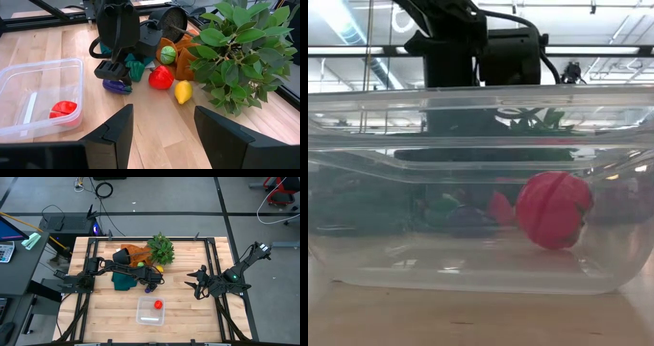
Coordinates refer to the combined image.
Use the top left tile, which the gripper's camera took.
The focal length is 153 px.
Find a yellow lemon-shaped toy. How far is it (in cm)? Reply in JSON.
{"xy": [183, 91], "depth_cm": 35.2}
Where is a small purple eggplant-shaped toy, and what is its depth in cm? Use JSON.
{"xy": [117, 87], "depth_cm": 36.6}
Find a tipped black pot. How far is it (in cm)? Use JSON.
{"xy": [171, 20], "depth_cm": 50.2}
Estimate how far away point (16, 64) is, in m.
0.441
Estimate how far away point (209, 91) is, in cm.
39.1
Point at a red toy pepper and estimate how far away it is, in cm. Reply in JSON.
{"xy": [161, 77], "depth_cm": 36.8}
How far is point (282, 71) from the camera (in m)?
0.278
